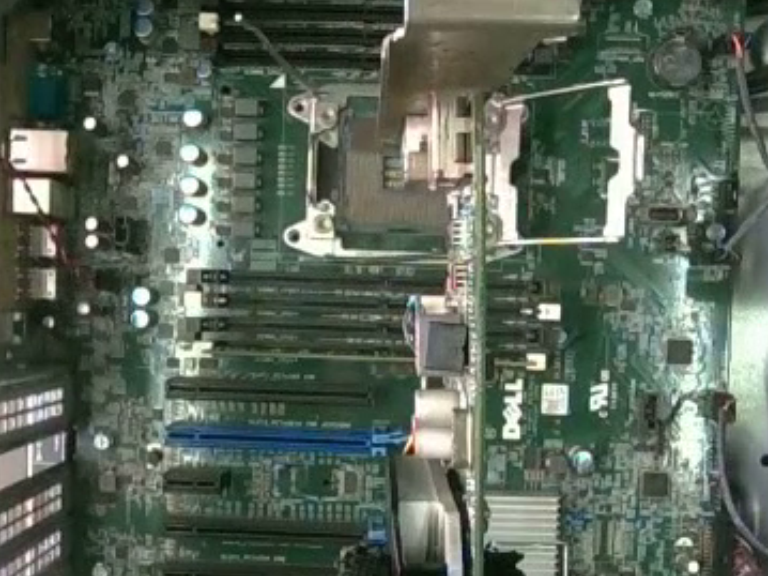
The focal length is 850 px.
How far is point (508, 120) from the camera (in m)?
0.352
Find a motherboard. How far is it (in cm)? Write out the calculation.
Location: (272, 281)
Edges: (35, 316), (728, 311)
Apparent size = sqrt((728 - 35)**2 + (316 - 311)**2) = 693 px
True size ~ 29.8 cm
Depth = focal length * true size / apparent size = 850 * 29.8 / 693 = 36.6 cm
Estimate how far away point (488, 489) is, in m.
0.367
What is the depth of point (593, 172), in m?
0.361
